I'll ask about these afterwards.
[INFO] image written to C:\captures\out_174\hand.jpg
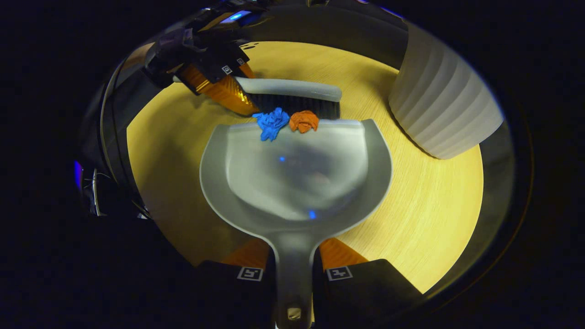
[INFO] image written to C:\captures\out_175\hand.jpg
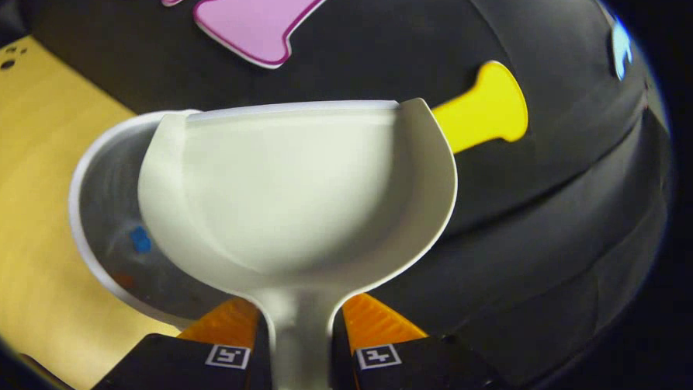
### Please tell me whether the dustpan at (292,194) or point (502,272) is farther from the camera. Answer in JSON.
{"value": "point (502,272)"}

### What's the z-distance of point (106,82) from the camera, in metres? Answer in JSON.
{"value_m": 0.27}

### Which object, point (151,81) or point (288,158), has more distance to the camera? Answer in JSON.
{"value": "point (151,81)"}

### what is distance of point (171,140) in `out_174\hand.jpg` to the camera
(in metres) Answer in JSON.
{"value_m": 0.22}

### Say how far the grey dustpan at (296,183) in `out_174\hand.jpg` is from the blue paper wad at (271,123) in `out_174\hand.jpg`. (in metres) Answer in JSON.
{"value_m": 0.09}

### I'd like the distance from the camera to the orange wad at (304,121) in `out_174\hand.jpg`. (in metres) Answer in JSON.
{"value_m": 0.17}

